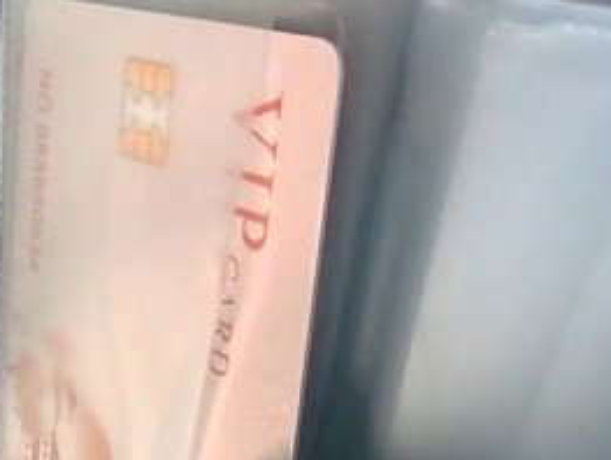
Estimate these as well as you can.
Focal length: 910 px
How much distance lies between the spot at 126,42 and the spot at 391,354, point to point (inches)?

2

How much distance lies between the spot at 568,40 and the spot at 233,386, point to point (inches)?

2

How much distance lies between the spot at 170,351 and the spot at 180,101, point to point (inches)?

1

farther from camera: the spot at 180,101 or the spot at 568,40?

spot at 180,101

